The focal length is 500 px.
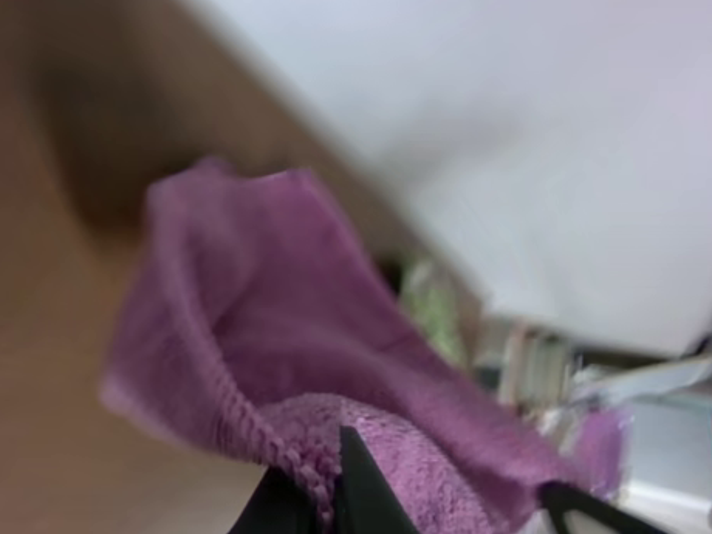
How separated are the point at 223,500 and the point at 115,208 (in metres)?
0.235

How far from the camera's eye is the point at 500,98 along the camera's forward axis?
416 millimetres

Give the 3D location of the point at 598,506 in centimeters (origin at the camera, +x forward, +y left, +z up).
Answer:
(26.8, -12.5, -12.4)

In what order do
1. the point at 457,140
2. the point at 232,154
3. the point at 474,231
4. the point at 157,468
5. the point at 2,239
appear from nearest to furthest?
the point at 2,239
the point at 157,468
the point at 232,154
the point at 457,140
the point at 474,231

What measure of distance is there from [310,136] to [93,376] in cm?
25.7

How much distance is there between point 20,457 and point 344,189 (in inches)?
13.27

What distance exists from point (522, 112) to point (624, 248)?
0.335m

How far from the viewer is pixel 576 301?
908mm

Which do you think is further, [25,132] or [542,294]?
[542,294]

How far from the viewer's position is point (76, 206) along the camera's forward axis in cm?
24.9

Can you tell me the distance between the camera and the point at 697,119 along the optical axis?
1.378 ft

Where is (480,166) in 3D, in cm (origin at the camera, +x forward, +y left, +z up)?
(52.2, -12.5, 10.2)

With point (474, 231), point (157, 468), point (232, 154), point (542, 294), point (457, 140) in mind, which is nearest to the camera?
point (157, 468)

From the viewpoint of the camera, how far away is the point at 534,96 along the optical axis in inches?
16.15

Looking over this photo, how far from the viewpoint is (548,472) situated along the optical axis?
0.898 ft

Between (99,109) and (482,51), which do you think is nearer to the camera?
(99,109)

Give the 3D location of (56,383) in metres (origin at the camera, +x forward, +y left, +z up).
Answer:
(0.248, 0.156, -0.060)

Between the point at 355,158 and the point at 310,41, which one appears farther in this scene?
the point at 355,158

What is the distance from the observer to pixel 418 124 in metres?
0.458

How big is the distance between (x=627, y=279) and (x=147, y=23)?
74.3cm

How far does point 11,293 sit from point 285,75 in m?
0.253

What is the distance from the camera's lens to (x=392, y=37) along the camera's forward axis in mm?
359

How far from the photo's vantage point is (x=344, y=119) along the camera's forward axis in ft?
1.487
